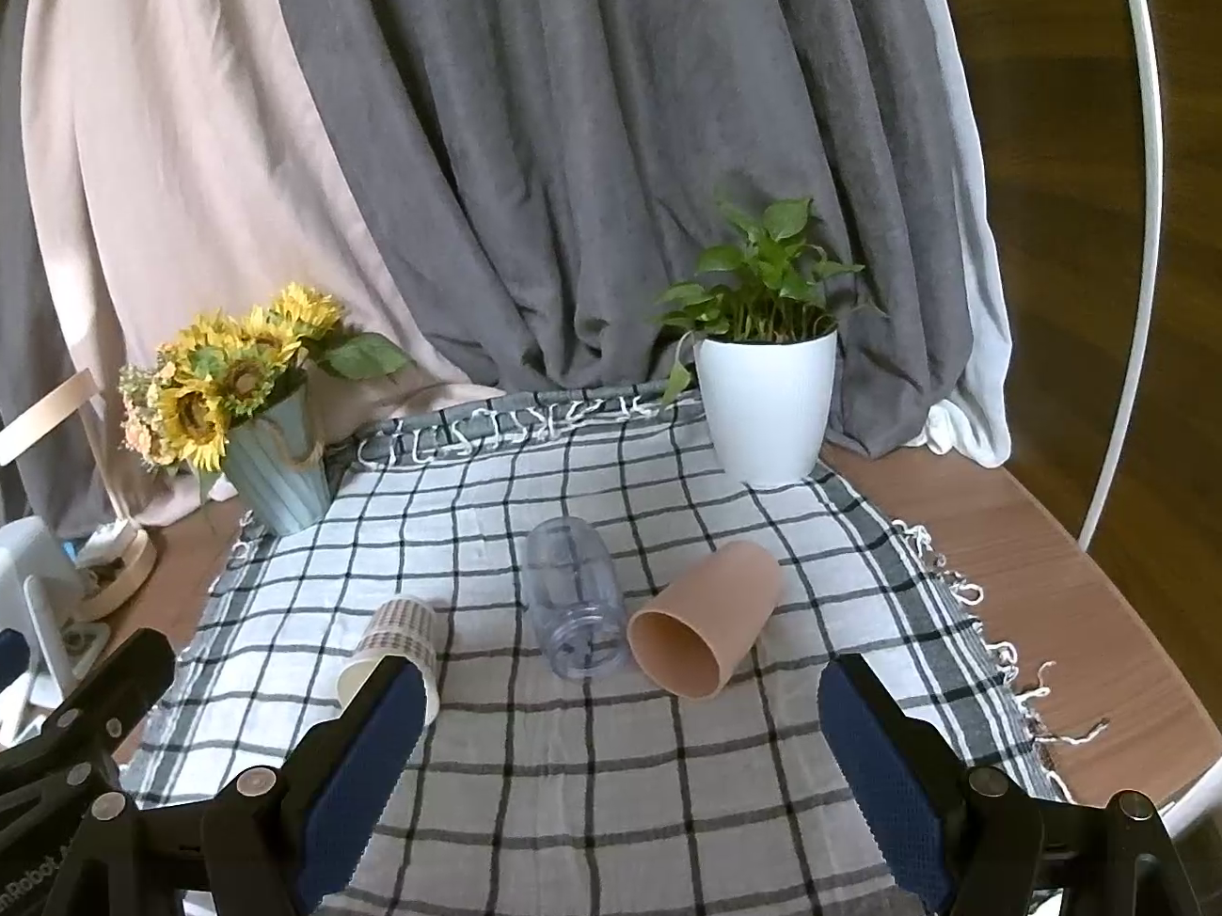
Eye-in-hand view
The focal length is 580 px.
Left or right: which direction should I push the paper cup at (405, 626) to close its gap with the photo's centre line?
A) left
B) right
B
Suppose a half-photo thumbnail must include the paper cup. Which half, left or right, should it show?
A) right
B) left
B
